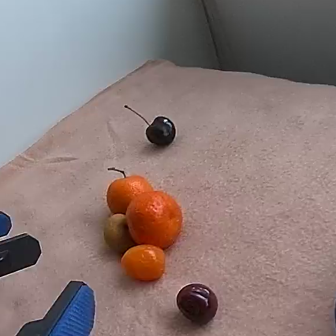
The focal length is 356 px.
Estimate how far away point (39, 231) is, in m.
0.29
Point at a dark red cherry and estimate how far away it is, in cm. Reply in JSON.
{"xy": [196, 302], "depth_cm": 19.0}
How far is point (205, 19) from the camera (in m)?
0.56
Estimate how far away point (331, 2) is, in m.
0.39
